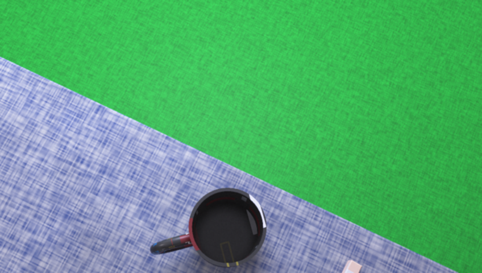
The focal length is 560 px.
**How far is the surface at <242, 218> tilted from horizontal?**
Roughly 0°

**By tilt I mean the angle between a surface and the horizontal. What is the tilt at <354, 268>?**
Roughly 0°

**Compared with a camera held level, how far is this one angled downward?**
Roughly 76°

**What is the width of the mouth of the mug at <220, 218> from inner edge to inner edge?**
Roughly 2.5 inches

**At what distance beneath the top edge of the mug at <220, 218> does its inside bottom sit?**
Roughly 3.0 inches

